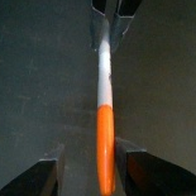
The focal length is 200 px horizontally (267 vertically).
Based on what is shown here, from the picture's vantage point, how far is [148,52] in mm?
343

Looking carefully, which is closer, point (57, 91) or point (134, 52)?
point (57, 91)

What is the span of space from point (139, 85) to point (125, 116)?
0.049m

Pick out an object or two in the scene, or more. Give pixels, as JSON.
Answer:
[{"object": "orange cap", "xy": [104, 152]}]

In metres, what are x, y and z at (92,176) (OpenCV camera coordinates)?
(-0.007, 0.077, 0.256)

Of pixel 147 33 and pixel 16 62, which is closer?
pixel 16 62

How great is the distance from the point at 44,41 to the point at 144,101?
6.75 inches

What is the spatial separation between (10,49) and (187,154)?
0.947ft

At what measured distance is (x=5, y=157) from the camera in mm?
245

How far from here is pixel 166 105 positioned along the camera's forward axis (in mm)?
313

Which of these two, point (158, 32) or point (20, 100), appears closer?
point (20, 100)

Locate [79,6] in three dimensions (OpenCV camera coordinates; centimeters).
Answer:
(-3.3, -11.7, 34.9)

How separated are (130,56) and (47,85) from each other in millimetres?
140

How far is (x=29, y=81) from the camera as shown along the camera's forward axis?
287 mm

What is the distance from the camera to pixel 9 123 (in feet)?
0.856

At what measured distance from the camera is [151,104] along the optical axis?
30.9 centimetres

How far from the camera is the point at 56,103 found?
11.10 inches

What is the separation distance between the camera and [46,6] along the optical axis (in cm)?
33.8
